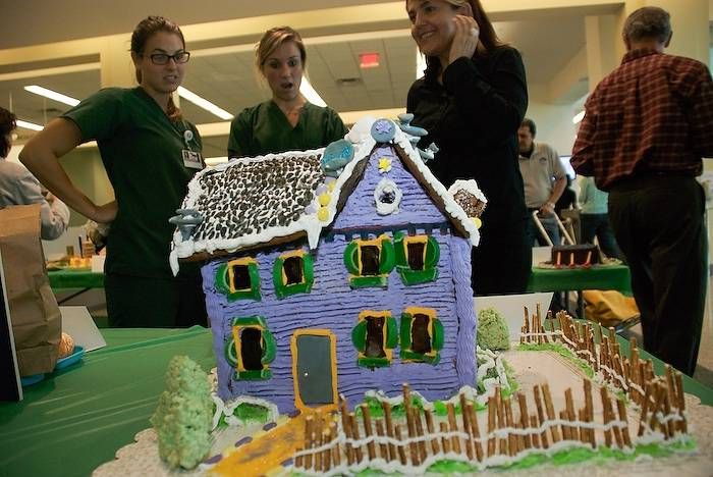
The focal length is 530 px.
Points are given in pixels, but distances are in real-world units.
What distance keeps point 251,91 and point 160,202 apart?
7501 millimetres

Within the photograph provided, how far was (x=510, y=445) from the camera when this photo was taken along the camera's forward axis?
0.76 metres

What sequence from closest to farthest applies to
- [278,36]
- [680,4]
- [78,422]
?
[78,422], [278,36], [680,4]

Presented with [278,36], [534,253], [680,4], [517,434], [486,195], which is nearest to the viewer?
[517,434]

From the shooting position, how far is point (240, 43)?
5.17 m

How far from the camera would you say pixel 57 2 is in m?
5.12

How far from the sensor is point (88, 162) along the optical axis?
9.39 meters

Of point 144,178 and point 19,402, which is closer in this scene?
point 19,402

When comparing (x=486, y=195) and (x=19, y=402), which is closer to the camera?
(x=19, y=402)

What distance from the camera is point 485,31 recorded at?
1.56 meters

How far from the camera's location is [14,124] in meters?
2.44

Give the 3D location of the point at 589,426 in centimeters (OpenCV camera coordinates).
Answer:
(34, 27, 77)

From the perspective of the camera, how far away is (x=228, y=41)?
507cm

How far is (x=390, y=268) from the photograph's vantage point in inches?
40.4

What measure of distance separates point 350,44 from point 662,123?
208 inches

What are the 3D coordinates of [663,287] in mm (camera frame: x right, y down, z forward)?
(1214, 195, 2105)

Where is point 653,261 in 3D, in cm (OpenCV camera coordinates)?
(119, 9, 214)

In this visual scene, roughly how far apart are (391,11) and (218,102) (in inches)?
212

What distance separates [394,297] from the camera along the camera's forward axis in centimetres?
104

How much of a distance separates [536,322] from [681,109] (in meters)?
1.19

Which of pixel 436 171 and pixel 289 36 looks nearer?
pixel 436 171

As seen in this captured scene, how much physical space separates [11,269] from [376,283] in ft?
2.64

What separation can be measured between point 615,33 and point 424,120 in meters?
4.55
